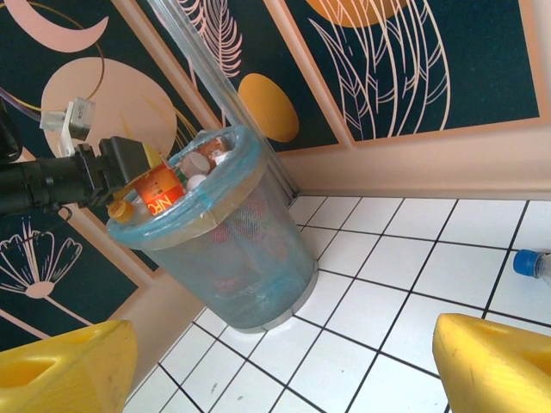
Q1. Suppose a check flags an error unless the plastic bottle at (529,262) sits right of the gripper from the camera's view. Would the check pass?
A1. Yes

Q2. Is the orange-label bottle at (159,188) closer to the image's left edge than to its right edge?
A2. Yes

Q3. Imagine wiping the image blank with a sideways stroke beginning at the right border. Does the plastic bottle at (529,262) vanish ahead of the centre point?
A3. Yes

